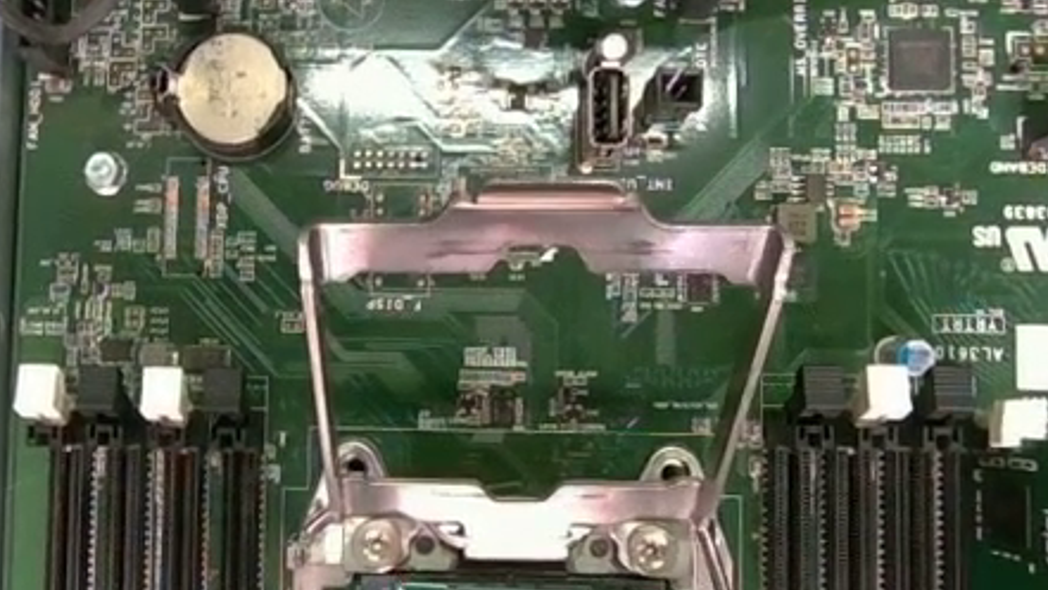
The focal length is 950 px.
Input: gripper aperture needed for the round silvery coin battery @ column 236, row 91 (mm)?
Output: 22 millimetres or so.
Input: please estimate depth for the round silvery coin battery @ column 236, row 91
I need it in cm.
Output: 16.6 centimetres.
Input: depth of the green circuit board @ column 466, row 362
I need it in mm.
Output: Depth: 166 millimetres.
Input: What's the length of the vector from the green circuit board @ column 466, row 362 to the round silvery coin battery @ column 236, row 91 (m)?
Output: Estimated: 0.063 metres.
